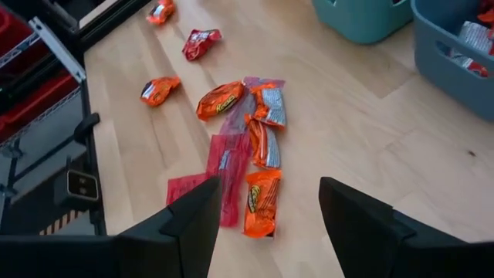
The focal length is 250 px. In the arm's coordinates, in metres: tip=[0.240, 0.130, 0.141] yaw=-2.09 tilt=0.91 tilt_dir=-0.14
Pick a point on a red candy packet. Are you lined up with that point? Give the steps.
Red candy packet: at (228, 157)
Where the gripper would land if lowered vertically: (329, 227)
Offset right in the picture: about -0.105 m
Offset up in the picture: about 0.084 m
Picture right, in the arm's axes = (cos(yaw), sin(yaw)) = (cos(-2.09), sin(-2.09)) = (-0.496, -0.868)
Picture up, in the arm's axes = (-sin(yaw), cos(yaw)) = (0.868, -0.496)
Move = offset right * picture right + offset up * picture up = -0.105 * (-0.496, -0.868) + 0.084 * (0.868, -0.496) = (0.125, 0.049) m
Target = tip + move = (0.240, 0.130) + (0.125, 0.049) = (0.365, 0.179) m
Length of the move = sqrt(0.125^2 + 0.049^2) = 0.134 m
Lined up (within 0.02 m)? 0.134 >= 0.02, so no
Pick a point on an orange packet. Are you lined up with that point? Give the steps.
Orange packet: at (263, 181)
Where the gripper would land if lowered vertically: (329, 227)
Offset right in the picture: about -0.058 m
Offset up in the picture: about 0.047 m
Picture right, in the arm's axes = (cos(yaw), sin(yaw)) = (cos(-2.09), sin(-2.09)) = (-0.496, -0.868)
Picture up, in the arm's axes = (-sin(yaw), cos(yaw)) = (0.868, -0.496)
Move = offset right * picture right + offset up * picture up = -0.058 * (-0.496, -0.868) + 0.047 * (0.868, -0.496) = (0.070, 0.027) m
Target = tip + move = (0.240, 0.130) + (0.070, 0.027) = (0.310, 0.157) m
Length of the move = sqrt(0.070^2 + 0.027^2) = 0.075 m
Lined up (within 0.02 m)? 0.075 >= 0.02, so no
